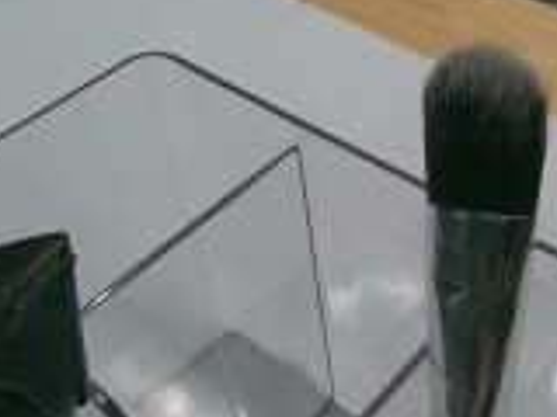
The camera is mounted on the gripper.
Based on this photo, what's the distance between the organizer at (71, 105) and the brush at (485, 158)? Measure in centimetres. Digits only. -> 9
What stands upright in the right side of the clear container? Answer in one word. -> Brush
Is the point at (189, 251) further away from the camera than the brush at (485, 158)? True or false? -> True.
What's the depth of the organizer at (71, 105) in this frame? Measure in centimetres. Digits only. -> 16
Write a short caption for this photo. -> Dark-bristled brush in a clear organizer
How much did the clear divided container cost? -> The photo doesn't show what the container cost.
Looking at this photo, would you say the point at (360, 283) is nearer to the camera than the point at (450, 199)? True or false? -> False.
